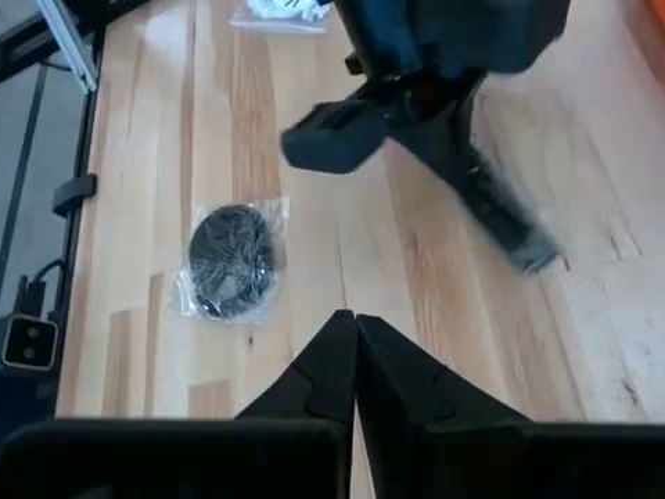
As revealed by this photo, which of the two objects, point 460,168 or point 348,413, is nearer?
point 348,413

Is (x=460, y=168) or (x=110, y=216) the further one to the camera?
(x=110, y=216)

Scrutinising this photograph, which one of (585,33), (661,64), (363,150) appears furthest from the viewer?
(585,33)

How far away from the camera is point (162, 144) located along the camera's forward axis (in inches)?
17.42

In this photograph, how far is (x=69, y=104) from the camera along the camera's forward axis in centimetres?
53.3

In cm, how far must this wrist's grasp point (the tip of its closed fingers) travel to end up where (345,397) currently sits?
4.5

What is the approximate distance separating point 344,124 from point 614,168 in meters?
0.176

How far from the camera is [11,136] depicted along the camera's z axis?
2.158 metres

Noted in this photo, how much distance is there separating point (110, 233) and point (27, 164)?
2031 millimetres

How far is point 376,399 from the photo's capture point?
0.271ft

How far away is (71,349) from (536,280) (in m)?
0.383

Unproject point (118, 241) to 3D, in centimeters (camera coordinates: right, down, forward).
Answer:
(-20.4, -0.7, 41.9)

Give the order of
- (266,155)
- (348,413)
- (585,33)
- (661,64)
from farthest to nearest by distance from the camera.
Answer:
(266,155)
(585,33)
(661,64)
(348,413)

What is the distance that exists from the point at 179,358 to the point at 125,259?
12.0 cm

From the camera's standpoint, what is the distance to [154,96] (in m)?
0.477

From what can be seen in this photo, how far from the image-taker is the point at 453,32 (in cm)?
21.2

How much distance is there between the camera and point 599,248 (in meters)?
0.266

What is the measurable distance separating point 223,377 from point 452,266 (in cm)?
18.0

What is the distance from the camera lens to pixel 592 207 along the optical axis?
0.276 m

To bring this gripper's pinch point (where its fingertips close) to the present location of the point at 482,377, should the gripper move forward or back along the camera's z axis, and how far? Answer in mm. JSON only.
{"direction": "forward", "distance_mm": 156}

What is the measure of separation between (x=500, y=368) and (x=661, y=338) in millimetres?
81

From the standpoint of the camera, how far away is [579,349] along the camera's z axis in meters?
0.253

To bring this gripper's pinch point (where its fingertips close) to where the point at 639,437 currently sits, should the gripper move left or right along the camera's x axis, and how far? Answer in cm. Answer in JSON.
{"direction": "right", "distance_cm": 1.9}

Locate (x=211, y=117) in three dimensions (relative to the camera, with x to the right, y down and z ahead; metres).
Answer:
(-0.118, -0.128, 0.431)

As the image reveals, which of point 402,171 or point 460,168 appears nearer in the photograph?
point 460,168

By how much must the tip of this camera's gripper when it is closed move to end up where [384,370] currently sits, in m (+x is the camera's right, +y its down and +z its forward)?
(0.003, 0.002, -0.033)

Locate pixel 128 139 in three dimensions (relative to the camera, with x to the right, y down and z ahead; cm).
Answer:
(-21.7, -11.7, 46.8)
